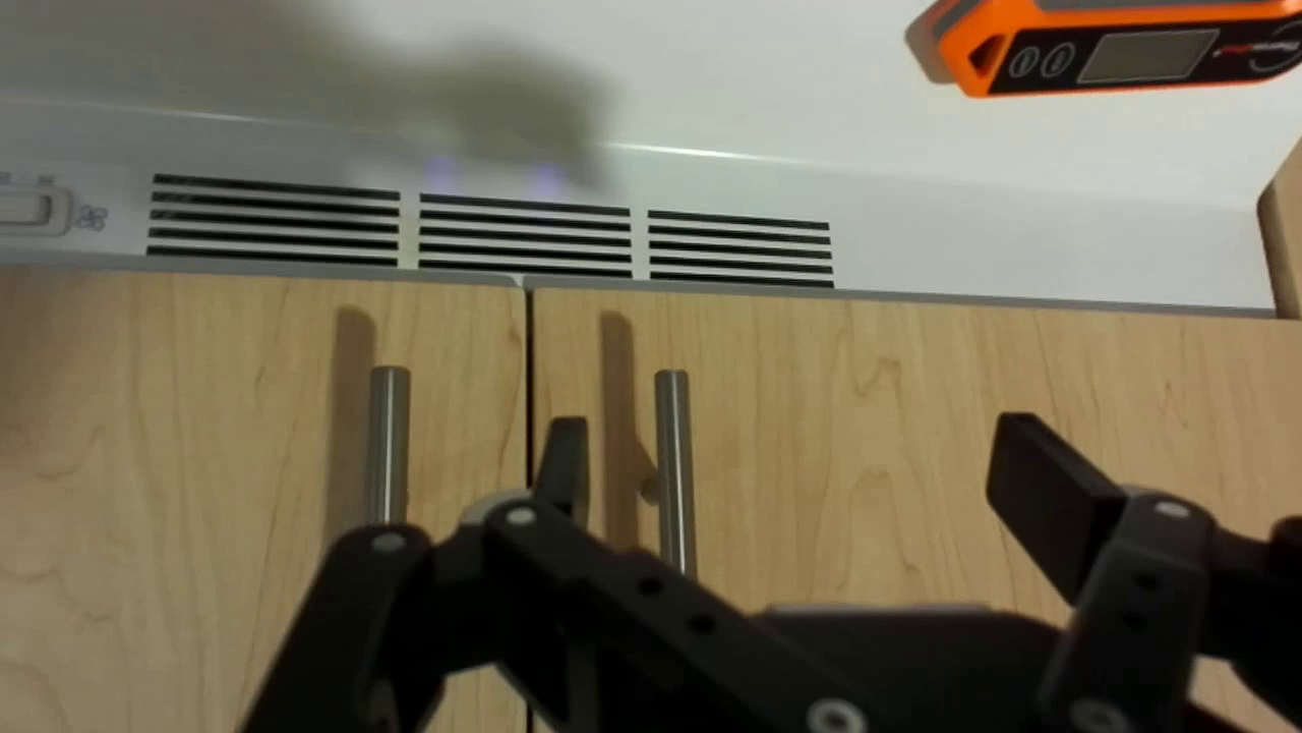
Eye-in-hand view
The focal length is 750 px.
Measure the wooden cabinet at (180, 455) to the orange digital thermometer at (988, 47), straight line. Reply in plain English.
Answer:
I'd say 12.2 in.
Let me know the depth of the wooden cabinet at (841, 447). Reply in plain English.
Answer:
That's 11.7 in.
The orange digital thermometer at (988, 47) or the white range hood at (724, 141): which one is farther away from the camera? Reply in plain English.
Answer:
It's the white range hood.
